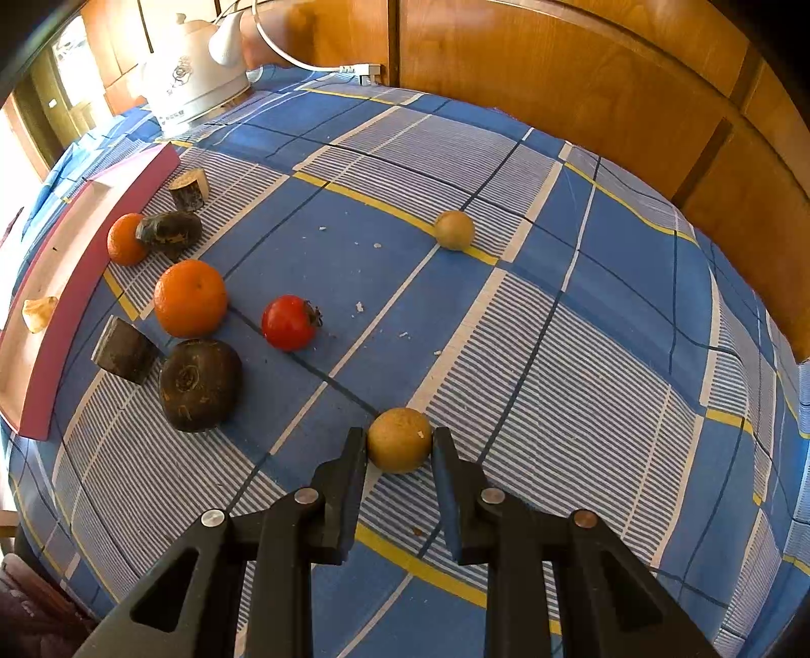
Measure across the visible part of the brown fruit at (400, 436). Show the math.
Actual span ≈ 2.6 cm
Endpoints: (400, 407), (400, 474)
Apparent span = 474 - 407 = 67 px
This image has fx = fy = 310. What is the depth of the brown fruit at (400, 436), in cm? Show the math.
Depth = focal length · actual span / apparent span = 310 · 2.6 / 67 = 12.0 cm
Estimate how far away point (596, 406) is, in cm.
13.8
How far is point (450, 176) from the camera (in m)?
0.200
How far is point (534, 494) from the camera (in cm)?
12.1
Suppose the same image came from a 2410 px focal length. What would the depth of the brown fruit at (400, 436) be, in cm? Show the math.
Depth = focal length · actual span / apparent span = 2410 · 2.6 / 67 = 93.5 cm
